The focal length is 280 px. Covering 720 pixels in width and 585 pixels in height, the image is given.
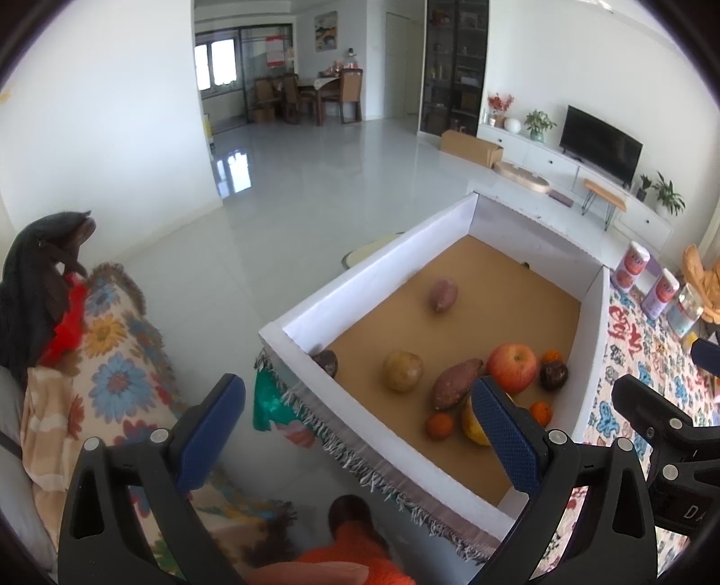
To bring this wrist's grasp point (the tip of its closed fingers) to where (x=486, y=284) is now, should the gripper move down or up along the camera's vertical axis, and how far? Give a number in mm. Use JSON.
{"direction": "up", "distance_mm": 58}

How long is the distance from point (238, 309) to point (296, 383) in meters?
0.979

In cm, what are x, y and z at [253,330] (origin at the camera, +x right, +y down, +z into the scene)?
(-41.6, 13.3, 105.8)

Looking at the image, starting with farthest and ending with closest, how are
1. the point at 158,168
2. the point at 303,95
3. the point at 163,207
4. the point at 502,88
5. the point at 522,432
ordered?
the point at 303,95 > the point at 502,88 > the point at 163,207 > the point at 158,168 > the point at 522,432

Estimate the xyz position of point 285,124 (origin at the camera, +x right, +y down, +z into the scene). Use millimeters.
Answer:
(-1126, -2743, 3677)

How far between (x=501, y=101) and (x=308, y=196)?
237.8cm

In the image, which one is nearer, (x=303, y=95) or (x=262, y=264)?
(x=262, y=264)

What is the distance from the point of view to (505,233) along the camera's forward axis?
18.99 inches

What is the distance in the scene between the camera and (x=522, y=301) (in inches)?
16.41

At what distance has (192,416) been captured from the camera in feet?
0.231

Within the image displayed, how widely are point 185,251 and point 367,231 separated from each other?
108.6cm

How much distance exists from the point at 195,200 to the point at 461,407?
189.2cm

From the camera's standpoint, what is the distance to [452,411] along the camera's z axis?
0.290 m

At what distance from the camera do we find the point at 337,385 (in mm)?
218

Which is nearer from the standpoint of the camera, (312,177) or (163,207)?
(163,207)

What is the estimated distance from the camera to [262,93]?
12.077 feet

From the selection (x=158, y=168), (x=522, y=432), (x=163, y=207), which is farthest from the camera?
(x=163, y=207)

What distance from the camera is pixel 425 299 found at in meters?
0.419

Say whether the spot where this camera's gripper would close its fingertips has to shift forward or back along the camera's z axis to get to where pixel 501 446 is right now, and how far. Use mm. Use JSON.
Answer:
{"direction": "back", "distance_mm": 56}

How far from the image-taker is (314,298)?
11.30 inches

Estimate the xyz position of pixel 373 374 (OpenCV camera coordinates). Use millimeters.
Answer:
(21, 94, 332)

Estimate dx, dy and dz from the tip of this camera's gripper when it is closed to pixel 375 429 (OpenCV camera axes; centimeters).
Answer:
(1.4, 6.5, 6.2)

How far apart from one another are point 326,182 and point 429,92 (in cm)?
203.9

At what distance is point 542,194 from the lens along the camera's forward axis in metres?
2.050

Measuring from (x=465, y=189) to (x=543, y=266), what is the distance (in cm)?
179.5

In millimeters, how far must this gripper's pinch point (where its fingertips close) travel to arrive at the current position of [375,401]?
197

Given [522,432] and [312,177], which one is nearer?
[522,432]
